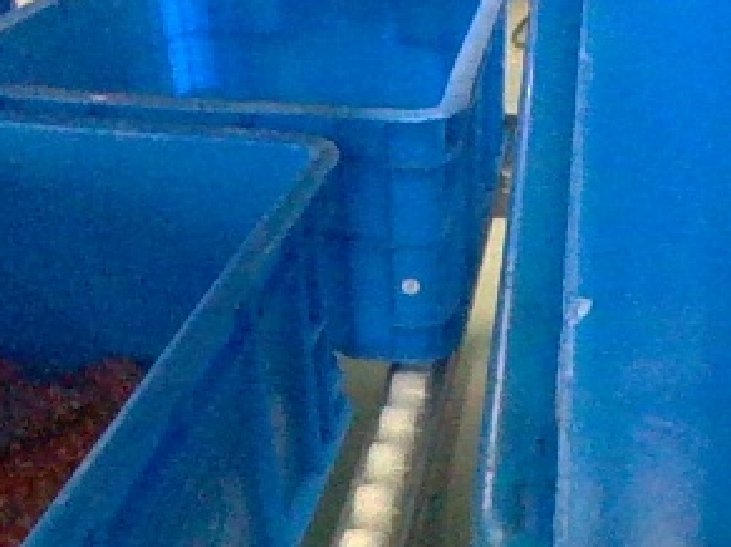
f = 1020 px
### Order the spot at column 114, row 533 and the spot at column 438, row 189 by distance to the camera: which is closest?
the spot at column 114, row 533

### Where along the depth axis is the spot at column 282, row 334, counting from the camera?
about 0.463 meters

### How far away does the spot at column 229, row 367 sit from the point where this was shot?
about 0.396 meters

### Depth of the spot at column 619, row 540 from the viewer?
about 0.071 meters

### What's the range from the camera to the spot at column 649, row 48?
about 0.093 meters

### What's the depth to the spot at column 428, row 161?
about 0.548 meters

